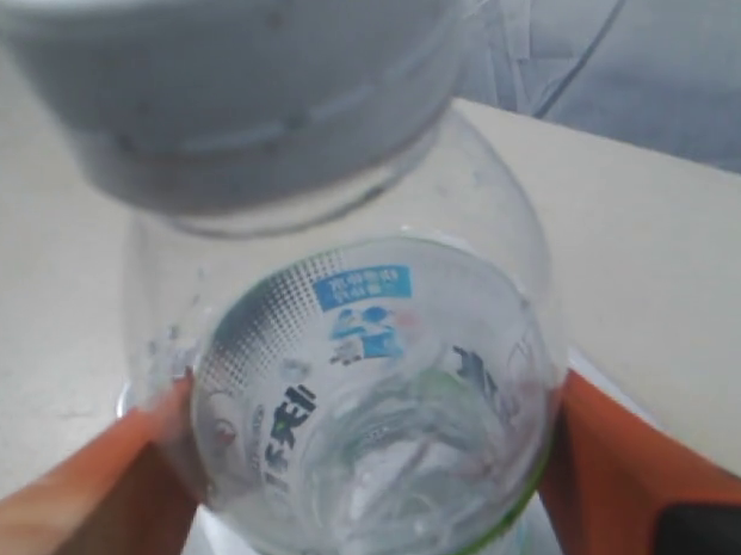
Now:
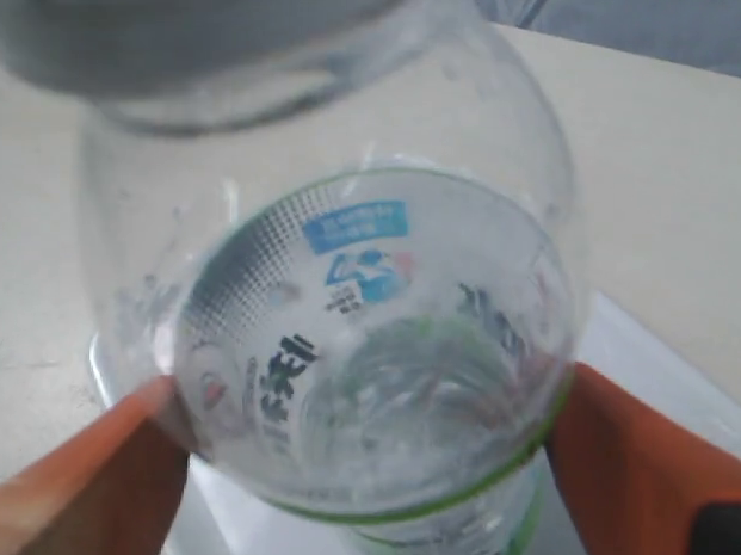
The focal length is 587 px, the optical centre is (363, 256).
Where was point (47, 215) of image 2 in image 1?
[88, 273]
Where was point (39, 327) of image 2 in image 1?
[73, 379]
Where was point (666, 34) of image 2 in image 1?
[673, 129]
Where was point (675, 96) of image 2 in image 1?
[677, 191]
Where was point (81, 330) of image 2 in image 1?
[111, 383]
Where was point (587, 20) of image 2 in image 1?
[599, 113]
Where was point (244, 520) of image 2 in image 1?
out of view
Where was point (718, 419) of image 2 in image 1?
hidden
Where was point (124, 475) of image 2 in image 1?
on the gripper
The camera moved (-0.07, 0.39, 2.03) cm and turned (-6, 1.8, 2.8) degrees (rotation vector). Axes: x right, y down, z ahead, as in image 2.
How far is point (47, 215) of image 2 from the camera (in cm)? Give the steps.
Match in image 1: (88, 273)
Lens distortion: small
Corrected for the turn = (88, 273) rotated by (6, -1.8, -2.8) degrees = (64, 225)
Shift in x = 64 − 47 = 17 px
Pixels from centre = 64 − 363 = -299 px
Depth = (focal length × move right − pixels from centre × move ahead) / shift = (587 × (-0.07) − (-299) × 2.03) / 17 = (-41.09 − (-606.97)) / 17 = 565.88 / 17 = 33.3 cm
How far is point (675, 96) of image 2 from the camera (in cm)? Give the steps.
Match in image 1: (677, 191)
Lens distortion: small
Corrected for the turn = (677, 191) rotated by (6, -1.8, -2.8) degrees = (654, 114)
Shift in x = 654 − 675 = -21 px
Pixels from centre = 654 − 363 = 291 px
Depth = (focal length × move right − pixels from centre × move ahead) / shift = (587 × (-0.07) − 291 × 2.03) / (-21) = (-41.09 − 590.73) / (-21) = -631.82 / (-21) = 30.1 cm
